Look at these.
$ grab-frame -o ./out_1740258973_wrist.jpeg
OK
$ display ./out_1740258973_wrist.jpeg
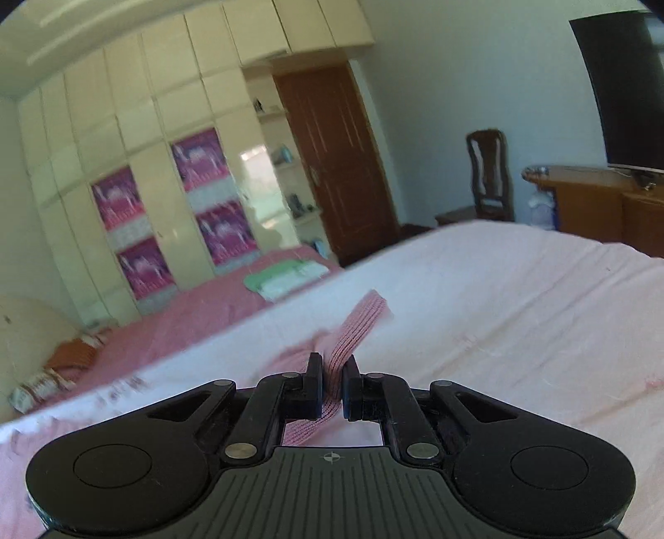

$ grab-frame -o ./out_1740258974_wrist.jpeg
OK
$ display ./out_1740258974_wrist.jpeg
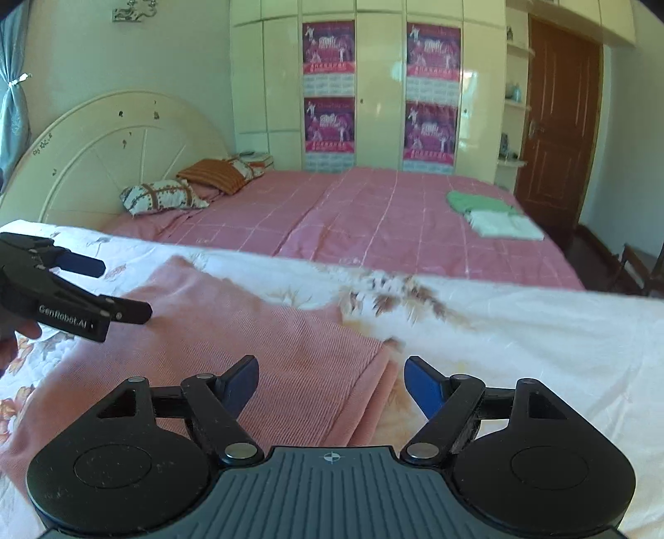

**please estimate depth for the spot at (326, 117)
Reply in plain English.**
In this image, the depth of the spot at (326, 117) is roughly 2.06 meters.

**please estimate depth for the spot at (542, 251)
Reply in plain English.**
The z-distance from the camera to the spot at (542, 251) is 0.90 meters.

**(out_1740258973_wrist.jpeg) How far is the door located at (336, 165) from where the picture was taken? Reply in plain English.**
Measured from the camera, the door located at (336, 165) is 2.96 meters away.

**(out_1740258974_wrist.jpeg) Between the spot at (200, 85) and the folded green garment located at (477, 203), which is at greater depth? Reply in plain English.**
Of the spot at (200, 85) and the folded green garment located at (477, 203), the one farther from the camera is the spot at (200, 85).

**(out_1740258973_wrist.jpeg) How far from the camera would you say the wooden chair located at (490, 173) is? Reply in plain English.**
The depth at the wooden chair located at (490, 173) is 1.88 meters.

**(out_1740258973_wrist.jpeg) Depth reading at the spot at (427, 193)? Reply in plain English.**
The spot at (427, 193) has a depth from the camera of 2.80 meters.

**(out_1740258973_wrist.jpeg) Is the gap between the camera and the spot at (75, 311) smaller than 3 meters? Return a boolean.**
True

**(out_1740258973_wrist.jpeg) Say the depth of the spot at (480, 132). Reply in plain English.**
Along the camera's viewing axis, the spot at (480, 132) is 1.78 meters out.

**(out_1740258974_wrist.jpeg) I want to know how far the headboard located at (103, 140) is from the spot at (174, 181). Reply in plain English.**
The headboard located at (103, 140) and the spot at (174, 181) are 0.45 meters apart.

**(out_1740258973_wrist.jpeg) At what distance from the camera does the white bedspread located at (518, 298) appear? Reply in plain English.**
The white bedspread located at (518, 298) lies at roughly 0.30 meters from the camera.

